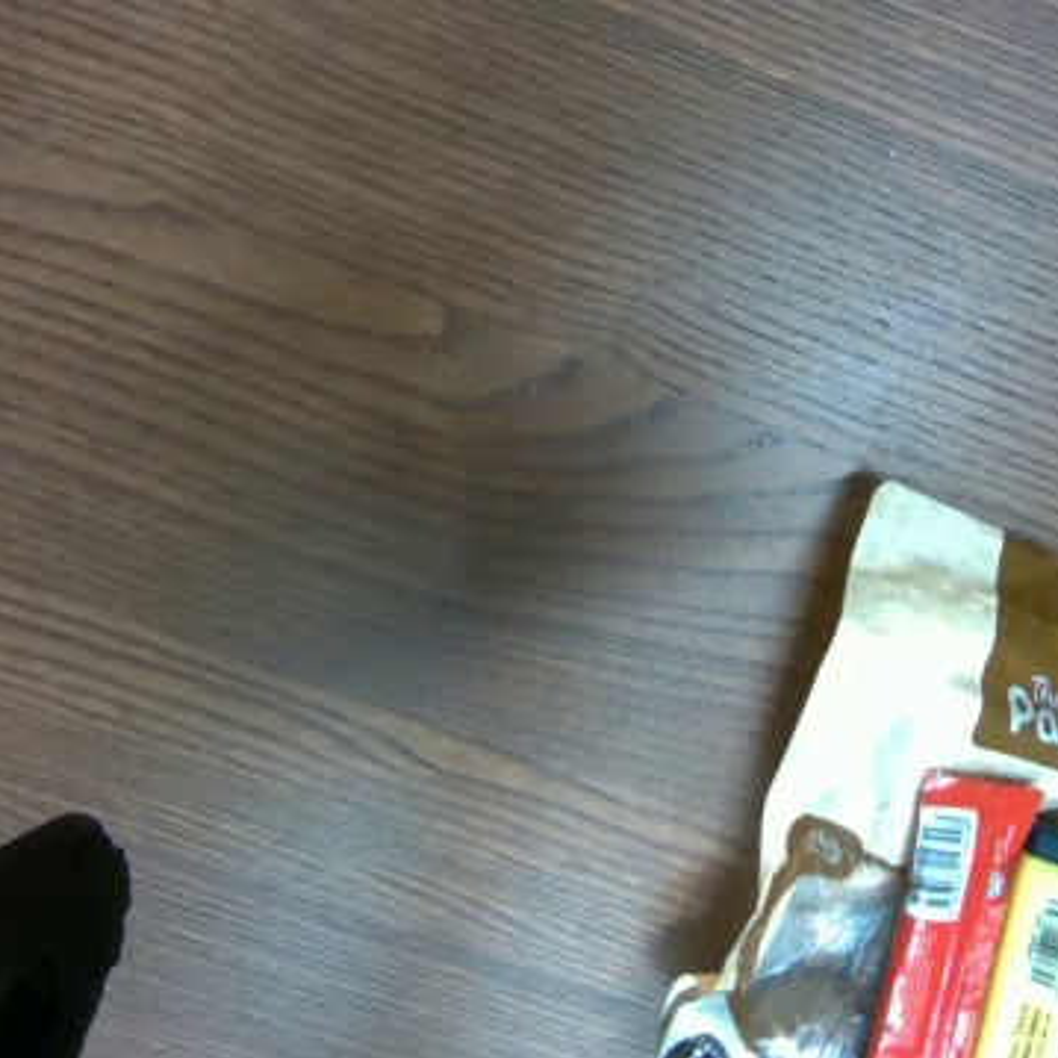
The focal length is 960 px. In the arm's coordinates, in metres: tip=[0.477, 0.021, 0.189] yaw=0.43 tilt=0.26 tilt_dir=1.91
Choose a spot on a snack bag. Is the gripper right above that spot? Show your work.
Snack bag: at (1024, 667)
Spot straight below the gripper: (591, 521)
Offset right in the picture ≈ 0.120 m
Offset up in the picture ≈ -0.034 m
Picture right, in the arm's axes = (cos(yaw), sin(yaw)) = (cos(0.43), sin(0.43)) = (0.909, 0.417)
Picture up, in the arm's axes = (-sin(yaw), cos(yaw)) = (-0.417, 0.909)
Move = offset right * picture right + offset up * picture up = 0.120 * (0.909, 0.417) + (-0.034) * (-0.417, 0.909) = (0.123, 0.019) m
New position = tip + move = (0.477, 0.021) + (0.123, 0.019) = (0.600, 0.040) m
Length of the move = sqrt(0.123^2 + 0.019^2) = 0.124 m
Lined up (within 0.02 m)? 0.124 >= 0.02, so no
